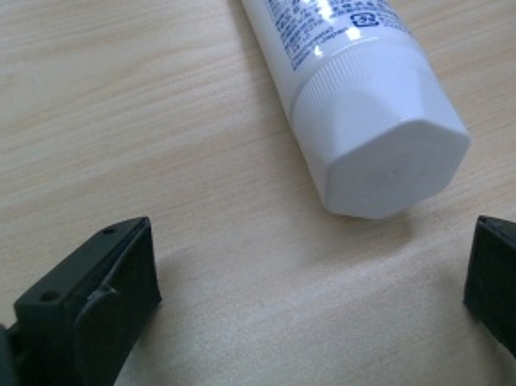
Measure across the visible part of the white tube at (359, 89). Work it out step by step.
Physical size ≈ 3.7 cm
Opposite edges: (288, 119), (426, 62)
Apparent size = √((426 − 288)² + (119 − 62)²) = 149 px
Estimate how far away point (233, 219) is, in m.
0.120
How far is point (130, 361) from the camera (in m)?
0.101
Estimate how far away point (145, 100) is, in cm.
13.9
